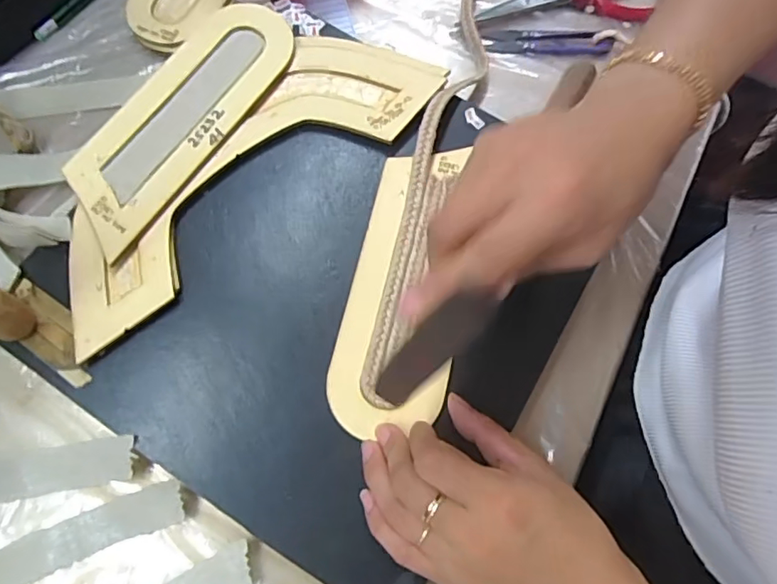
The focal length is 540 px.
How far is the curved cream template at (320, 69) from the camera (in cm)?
35.2
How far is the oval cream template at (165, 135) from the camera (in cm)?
36.2
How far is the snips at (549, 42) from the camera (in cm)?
42.2
